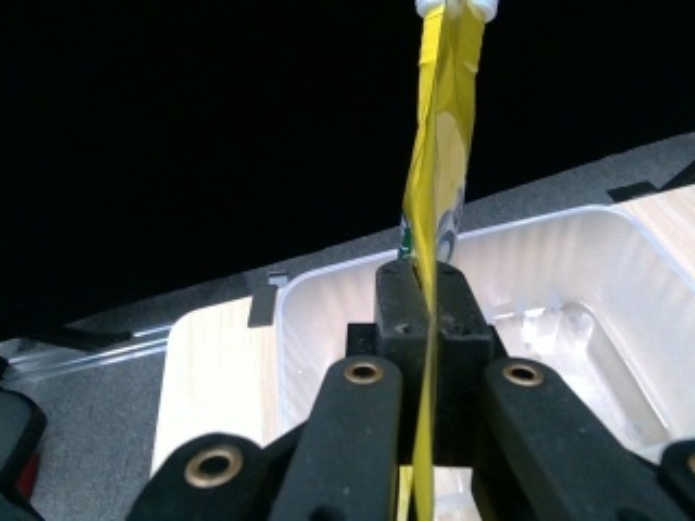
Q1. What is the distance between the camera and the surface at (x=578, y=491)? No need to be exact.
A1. 5cm

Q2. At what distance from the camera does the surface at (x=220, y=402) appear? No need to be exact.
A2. 36cm

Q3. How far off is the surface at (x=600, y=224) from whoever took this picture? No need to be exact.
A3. 31cm

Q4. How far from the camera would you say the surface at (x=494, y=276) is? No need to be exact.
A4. 34cm

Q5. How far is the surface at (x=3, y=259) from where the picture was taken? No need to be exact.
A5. 94cm

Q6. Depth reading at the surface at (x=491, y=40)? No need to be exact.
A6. 80cm

